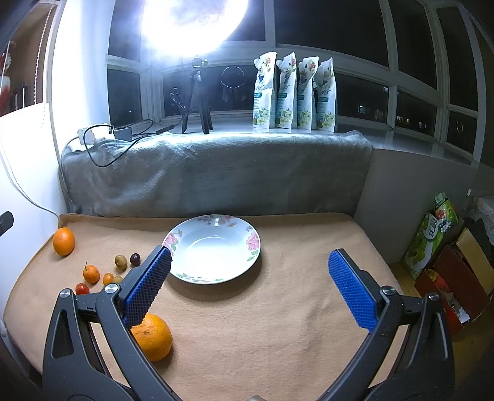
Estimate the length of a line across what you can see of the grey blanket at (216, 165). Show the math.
True span ~ 16.6 cm
Opposite edges: (216, 133), (217, 212)
Apparent span = sqrt((217 - 216)**2 + (212 - 133)**2) = 79 px
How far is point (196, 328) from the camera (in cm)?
20.4
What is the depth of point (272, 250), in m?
0.342
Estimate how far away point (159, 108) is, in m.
0.991
